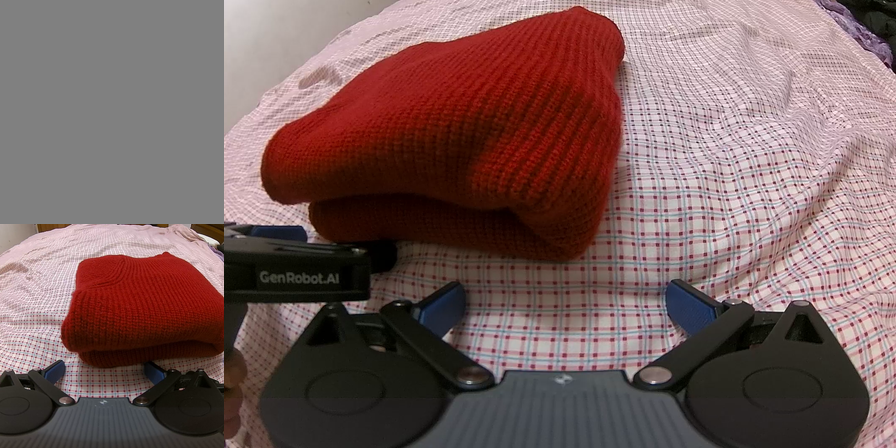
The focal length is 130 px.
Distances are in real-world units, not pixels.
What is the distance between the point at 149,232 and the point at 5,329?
0.962m

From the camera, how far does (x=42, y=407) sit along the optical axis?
0.052 m

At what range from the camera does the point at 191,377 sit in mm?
84

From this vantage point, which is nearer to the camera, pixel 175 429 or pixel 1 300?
pixel 175 429

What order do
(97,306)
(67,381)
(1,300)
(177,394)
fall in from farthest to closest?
(1,300), (67,381), (97,306), (177,394)

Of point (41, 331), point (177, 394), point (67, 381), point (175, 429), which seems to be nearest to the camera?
point (175, 429)

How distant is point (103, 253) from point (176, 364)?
39.3 centimetres

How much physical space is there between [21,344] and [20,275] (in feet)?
0.921

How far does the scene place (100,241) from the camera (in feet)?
1.520

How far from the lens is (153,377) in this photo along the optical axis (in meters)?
0.117

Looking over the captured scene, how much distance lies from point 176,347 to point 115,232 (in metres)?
0.805

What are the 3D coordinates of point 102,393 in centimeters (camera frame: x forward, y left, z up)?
(12.9, 0.9, -6.2)

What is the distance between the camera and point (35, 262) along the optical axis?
325mm

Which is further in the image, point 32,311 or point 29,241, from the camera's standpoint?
point 29,241

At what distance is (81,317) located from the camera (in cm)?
9.2

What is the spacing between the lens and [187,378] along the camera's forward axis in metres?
0.086

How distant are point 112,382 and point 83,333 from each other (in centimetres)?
7.2

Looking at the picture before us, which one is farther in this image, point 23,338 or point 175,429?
point 23,338

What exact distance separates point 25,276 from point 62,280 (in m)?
0.147

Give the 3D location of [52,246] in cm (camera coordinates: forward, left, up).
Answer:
(46.2, 28.3, 43.6)

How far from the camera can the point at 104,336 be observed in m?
0.095

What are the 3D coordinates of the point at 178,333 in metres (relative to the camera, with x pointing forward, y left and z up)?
(0.101, -0.058, 0.002)

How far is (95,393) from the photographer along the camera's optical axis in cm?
12.9
